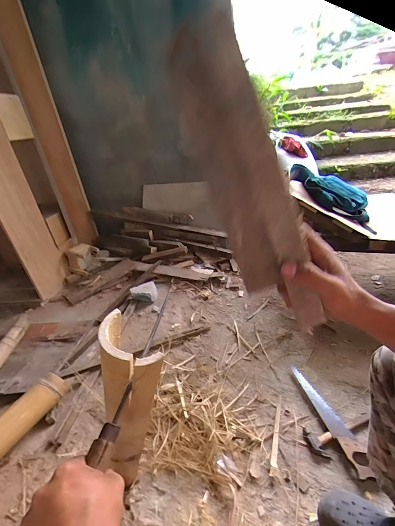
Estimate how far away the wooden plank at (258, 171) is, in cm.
26.9
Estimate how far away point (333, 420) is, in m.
0.878
